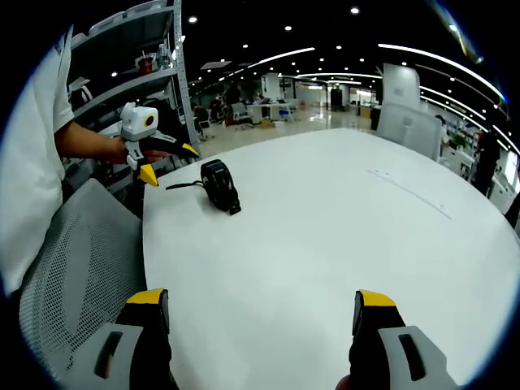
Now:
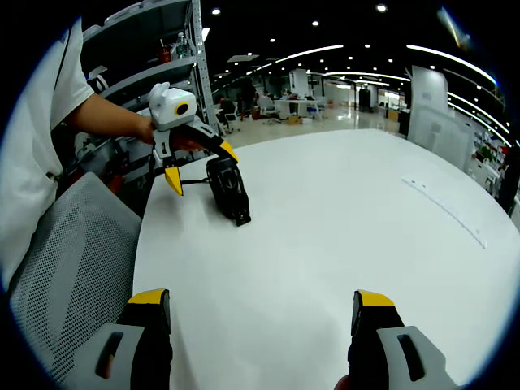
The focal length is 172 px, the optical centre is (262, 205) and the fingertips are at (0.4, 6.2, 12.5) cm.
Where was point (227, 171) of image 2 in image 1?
[220, 171]
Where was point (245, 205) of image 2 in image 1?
[236, 199]
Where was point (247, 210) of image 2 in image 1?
[238, 202]
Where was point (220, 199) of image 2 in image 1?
[214, 195]
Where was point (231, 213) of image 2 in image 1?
[225, 205]
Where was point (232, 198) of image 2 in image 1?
[225, 194]
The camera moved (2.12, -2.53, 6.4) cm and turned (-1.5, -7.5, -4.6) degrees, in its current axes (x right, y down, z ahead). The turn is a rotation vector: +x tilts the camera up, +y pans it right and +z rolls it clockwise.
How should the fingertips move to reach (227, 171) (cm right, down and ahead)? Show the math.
Match in image 1: (220, 171)
Lens distortion: small
Without the rotation = (220, 171) rotated by (1.5, 7.5, 4.6) degrees = (246, 165)
Shift in x = 246 - 227 = 19 px
Pixels from centre = 246 - 262 = -16 px
Depth = (focal length * move right - pixels from centre * move ahead) / shift = (172 * 2.12 - (-16) * 6.4) / 19 = (364.64 - (-102.4)) / 19 = 467.04 / 19 = 24.6 cm
Right of the camera ≈ -5.3 cm
Down from the camera ≈ -5.1 cm
From the fingertips = (right, down, depth) - fingertips = (-5.3, -5.1, 24.6) - (0.4, 6.2, 12.5) = (-5.7, -11.3, 12.1) cm
If I closed now, would that point be between the fingertips? no
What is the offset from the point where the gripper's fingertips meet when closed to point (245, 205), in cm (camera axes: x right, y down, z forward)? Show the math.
Match in image 1: (236, 199)
Lens distortion: small
Without the rotation = (236, 199) rotated by (1.5, 7.5, 4.6) degrees = (259, 193)
Shift in x = 259 - 245 = 14 px
Pixels from centre = 259 - 262 = -3 px
Depth = (focal length * move right - pixels from centre * move ahead) / shift = (172 * 2.12 - (-3) * 6.4) / 14 = (364.64 - (-19.2)) / 14 = 383.84 / 14 = 27.4 cm
Right of the camera = (x - centre x) * depth / focal length = (245 - 262) * 27.4 / 172 = -2.7 cm
Down from the camera = (y - centre y) * depth / focal length = (205 - 205) * 27.4 / 172 = 0.0 cm
From the fingertips = (right, down, depth) - fingertips = (-2.7, 0.0, 27.4) - (0.4, 6.2, 12.5) = (-3.1, -6.2, 14.9) cm
If I closed now, would that point be between the fingertips? no
